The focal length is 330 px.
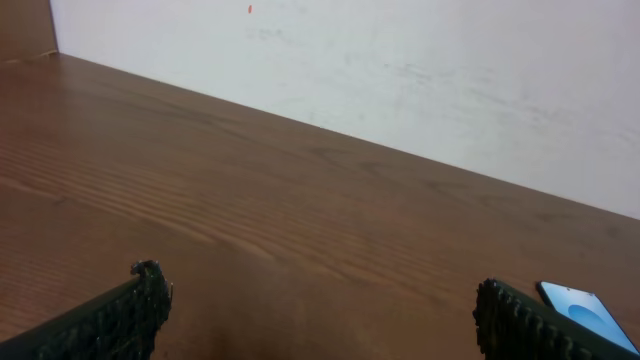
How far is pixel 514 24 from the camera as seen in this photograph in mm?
492

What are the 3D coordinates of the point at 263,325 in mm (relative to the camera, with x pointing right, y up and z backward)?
(-47, -116, -259)

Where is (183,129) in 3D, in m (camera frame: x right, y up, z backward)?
(-0.206, 0.076, -0.480)

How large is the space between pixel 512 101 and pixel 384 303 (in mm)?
436

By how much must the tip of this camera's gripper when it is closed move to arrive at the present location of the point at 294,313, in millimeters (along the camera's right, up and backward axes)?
(-23, -79, -180)

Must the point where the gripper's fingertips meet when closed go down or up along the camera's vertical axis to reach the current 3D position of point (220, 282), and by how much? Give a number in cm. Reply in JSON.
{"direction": "down", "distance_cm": 5.5}

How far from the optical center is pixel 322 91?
57.6cm

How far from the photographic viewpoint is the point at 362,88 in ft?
1.855

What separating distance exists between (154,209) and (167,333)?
0.463ft

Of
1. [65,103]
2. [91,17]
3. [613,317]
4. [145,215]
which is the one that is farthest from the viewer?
[91,17]

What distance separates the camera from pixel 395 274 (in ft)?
1.132

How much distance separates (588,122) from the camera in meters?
0.551

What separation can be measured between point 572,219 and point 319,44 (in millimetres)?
533

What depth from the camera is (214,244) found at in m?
0.315

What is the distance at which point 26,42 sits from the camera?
0.533m

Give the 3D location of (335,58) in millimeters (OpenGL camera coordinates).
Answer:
(22, 206, -546)

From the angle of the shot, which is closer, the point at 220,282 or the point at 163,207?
the point at 220,282

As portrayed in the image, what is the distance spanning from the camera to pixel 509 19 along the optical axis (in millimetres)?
490

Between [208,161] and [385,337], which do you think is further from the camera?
[208,161]

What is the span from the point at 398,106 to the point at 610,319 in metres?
0.403

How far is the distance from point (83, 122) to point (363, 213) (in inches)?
15.38

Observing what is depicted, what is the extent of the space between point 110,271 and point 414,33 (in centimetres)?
51.0

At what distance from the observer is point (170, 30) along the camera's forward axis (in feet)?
1.811

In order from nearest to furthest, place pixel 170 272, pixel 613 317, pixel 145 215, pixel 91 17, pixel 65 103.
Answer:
pixel 170 272 → pixel 145 215 → pixel 613 317 → pixel 65 103 → pixel 91 17

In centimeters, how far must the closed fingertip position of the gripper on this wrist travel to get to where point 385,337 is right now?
21.7

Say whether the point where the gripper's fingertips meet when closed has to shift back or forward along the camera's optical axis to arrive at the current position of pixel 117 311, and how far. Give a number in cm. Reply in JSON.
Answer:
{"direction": "back", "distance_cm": 1.9}
